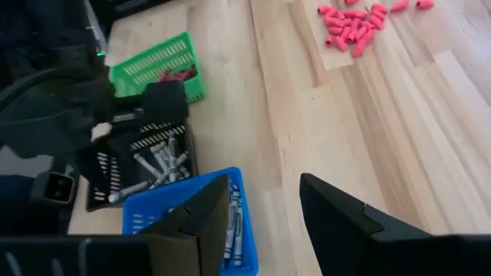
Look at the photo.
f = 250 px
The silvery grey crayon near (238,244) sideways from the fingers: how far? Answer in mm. 19mm left
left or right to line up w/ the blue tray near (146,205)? left
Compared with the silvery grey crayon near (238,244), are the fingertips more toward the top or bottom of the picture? top
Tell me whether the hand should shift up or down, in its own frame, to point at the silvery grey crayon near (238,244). down
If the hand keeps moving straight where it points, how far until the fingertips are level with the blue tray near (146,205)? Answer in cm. 16.8cm
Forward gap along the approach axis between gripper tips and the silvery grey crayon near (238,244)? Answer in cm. 13.4cm
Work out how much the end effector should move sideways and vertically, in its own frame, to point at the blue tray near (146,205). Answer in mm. 136mm left / 133mm down
